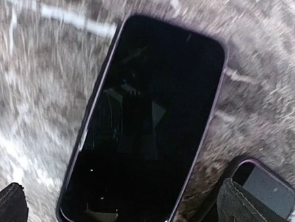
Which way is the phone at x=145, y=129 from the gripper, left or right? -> Going by the photo, right.
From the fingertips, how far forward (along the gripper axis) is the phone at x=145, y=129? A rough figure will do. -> The phone at x=145, y=129: 2 in.
